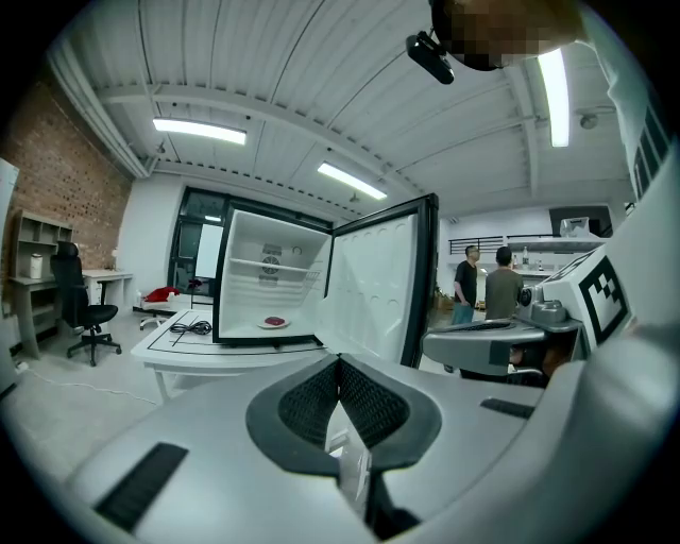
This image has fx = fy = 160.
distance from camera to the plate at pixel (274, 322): 62 centimeters
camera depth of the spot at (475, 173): 175 centimeters
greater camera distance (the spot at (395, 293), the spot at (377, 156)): the spot at (377, 156)
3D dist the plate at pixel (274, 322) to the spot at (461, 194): 347 centimeters
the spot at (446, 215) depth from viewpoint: 317 centimeters
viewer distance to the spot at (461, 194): 238 centimeters
